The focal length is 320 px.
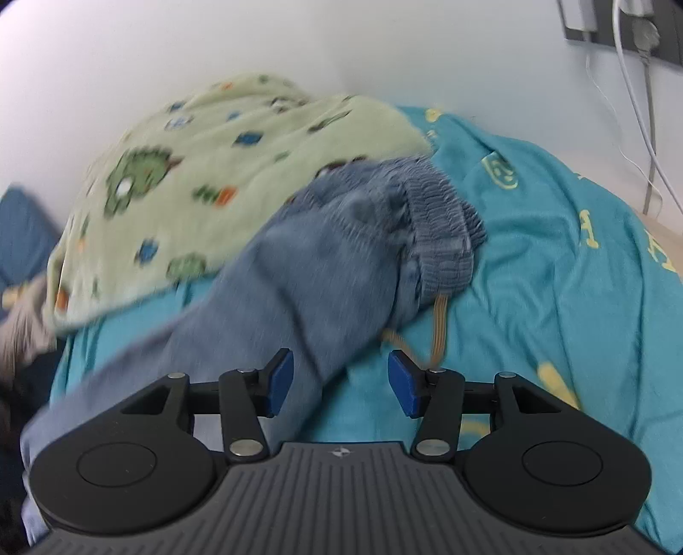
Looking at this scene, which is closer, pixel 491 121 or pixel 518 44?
pixel 518 44

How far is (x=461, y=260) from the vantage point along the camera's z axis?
244 millimetres

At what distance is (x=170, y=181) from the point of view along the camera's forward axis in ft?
1.631

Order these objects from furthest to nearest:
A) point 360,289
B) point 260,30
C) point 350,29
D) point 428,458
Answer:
point 260,30
point 350,29
point 360,289
point 428,458

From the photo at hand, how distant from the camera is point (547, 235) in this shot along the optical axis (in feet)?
0.825

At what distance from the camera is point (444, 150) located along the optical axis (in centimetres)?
38.0

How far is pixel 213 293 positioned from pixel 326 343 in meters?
0.106

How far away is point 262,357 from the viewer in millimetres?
213

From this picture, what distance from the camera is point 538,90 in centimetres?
33.8

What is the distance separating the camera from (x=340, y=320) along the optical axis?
22.4 cm

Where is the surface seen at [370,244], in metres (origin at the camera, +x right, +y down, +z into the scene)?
(0.019, -0.025, 0.229)

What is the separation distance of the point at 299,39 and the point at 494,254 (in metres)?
1.043

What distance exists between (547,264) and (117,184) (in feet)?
2.374

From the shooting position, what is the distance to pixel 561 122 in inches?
13.24

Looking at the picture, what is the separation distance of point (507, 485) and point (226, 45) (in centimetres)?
117.9

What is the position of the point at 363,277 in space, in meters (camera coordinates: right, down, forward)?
(0.014, -0.001, 0.224)

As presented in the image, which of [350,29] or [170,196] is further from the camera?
[350,29]

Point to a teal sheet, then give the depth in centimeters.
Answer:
(555, 265), 23.1 centimeters
